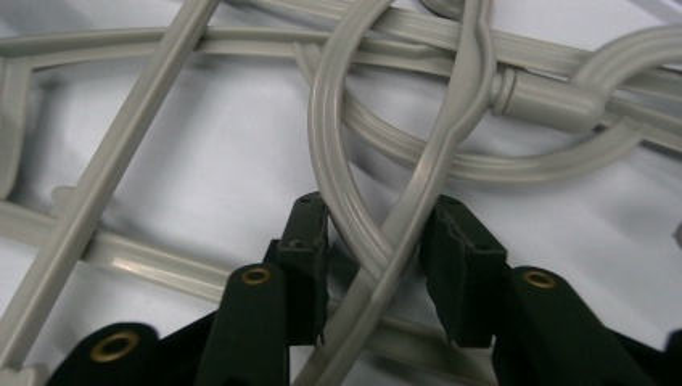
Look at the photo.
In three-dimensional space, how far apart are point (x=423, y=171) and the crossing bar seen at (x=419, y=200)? 0.007 metres
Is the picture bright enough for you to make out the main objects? Yes, the light is good enough to see the main objects clearly.
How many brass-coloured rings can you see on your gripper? I can see three brass-coloured rings.
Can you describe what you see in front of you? I see several grey plastic pieces that look like hangers, overlapping on a pale surface. Their straight bars and curved parts cross each other, and my black gripper jaws are on either side of one of the crossings.
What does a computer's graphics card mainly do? It mainly handles the work of producing images for the display.
